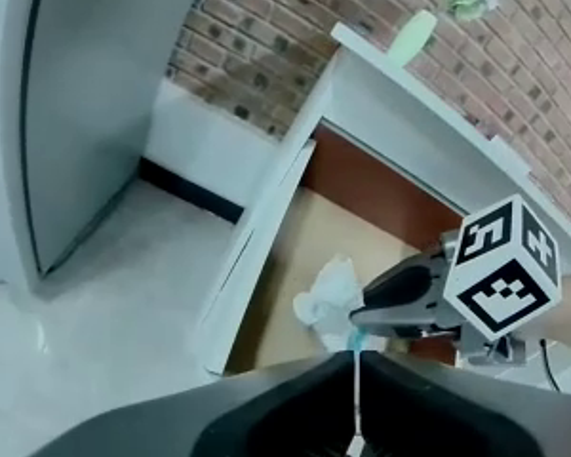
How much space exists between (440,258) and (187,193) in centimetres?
104.6

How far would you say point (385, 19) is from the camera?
26.60 inches

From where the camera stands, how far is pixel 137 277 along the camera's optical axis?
0.863 metres

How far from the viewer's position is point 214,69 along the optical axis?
85.5 cm

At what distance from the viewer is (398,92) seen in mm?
261

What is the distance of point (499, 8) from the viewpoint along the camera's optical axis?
0.566m

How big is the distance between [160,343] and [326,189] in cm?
63.3

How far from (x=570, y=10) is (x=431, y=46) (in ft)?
1.712

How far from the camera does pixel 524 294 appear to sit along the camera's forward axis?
0.153 metres

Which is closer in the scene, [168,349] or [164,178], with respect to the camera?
[168,349]

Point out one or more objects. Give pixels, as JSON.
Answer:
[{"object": "wrapper", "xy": [328, 296]}]

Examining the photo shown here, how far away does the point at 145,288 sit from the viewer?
849 mm

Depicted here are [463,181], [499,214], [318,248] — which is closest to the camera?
[499,214]

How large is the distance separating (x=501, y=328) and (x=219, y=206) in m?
1.083

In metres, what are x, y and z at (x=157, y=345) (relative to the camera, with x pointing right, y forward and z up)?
(-0.353, 0.757, -0.311)

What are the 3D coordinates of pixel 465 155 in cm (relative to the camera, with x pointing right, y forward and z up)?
(20.9, 28.9, 8.7)

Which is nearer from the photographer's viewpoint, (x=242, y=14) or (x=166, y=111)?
(x=242, y=14)

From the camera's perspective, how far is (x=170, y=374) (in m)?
0.722
